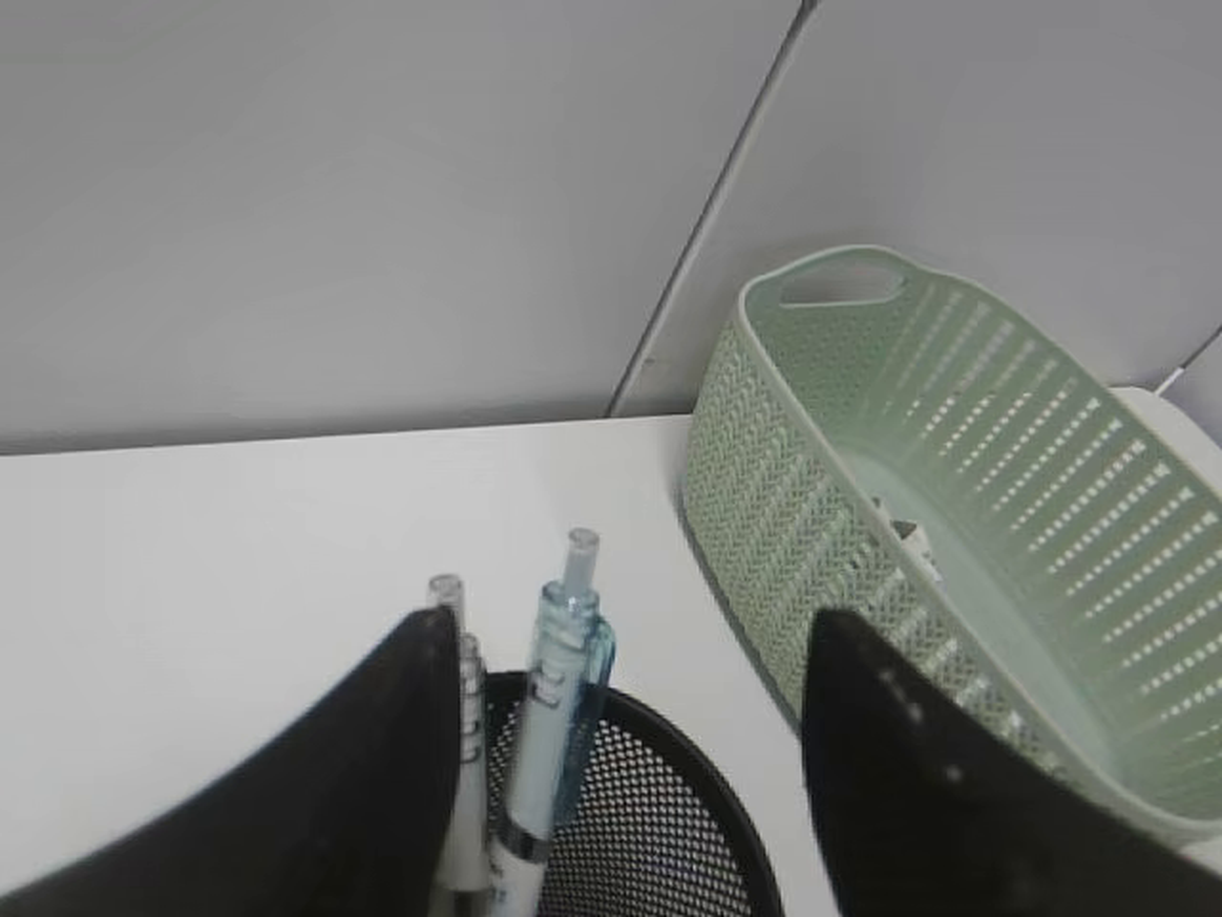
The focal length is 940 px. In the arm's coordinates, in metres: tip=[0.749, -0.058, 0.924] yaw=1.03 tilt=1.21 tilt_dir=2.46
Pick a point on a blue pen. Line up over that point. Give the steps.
Blue pen: at (558, 696)
Where the gripper would land: (486, 874)
Gap right in the image ≈ 0.001 m
Gap up in the image ≈ 0.016 m
Image right, in the arm's axes = (cos(yaw), sin(yaw)) = (cos(1.03), sin(1.03)) = (0.515, 0.857)
Image up, in the arm's axes = (-sin(yaw), cos(yaw)) = (-0.857, 0.515)
Move = gap right × image right + gap up × image up = 0.001 × (0.515, 0.857) + 0.016 × (-0.857, 0.515) = (-0.013, 0.009) m
Target = tip + move = (0.749, -0.058) + (-0.013, 0.009) = (0.736, -0.049) m
Distance to move = √((-0.013)² + 0.009²) = 0.016 m
Already lined up (within 0.02 m)? 0.016 < 0.02, so yes
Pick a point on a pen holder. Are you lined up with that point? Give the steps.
Pen holder: at (711, 812)
Where the gripper would land: (486, 874)
Gap right in the image ≈ 0.039 m
Gap up in the image ≈ 0.013 m
Image right, in the arm's axes = (cos(yaw), sin(yaw)) = (cos(1.03), sin(1.03)) = (0.515, 0.857)
Image up, in the arm's axes = (-sin(yaw), cos(yaw)) = (-0.857, 0.515)
Move = gap right × image right + gap up × image up = 0.039 × (0.515, 0.857) + 0.013 × (-0.857, 0.515) = (0.009, 0.040) m
Target = tip + move = (0.749, -0.058) + (0.009, 0.040) = (0.758, -0.018) m
Distance to move = √(0.009² + 0.040²) = 0.041 m
Lined up (within 0.02 m)? 0.041 ≥ 0.02, so no
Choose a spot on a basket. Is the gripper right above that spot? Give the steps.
Basket: at (900, 459)
Where the gripper would land: (486, 874)
Gap right in the image ≈ 0.181 m
Gap up in the image ≈ 0.229 m
Image right, in the arm's axes = (cos(yaw), sin(yaw)) = (cos(1.03), sin(1.03)) = (0.515, 0.857)
Image up, in the arm's axes = (-sin(yaw), cos(yaw)) = (-0.857, 0.515)
Move = gap right × image right + gap up × image up = 0.181 × (0.515, 0.857) + 0.229 × (-0.857, 0.515) = (-0.103, 0.273) m
Target = tip + move = (0.749, -0.058) + (-0.103, 0.273) = (0.646, 0.215) m
Distance to move = √((-0.103)² + 0.273²) = 0.292 m
Lined up (within 0.02 m)? 0.292 ≥ 0.02, so no
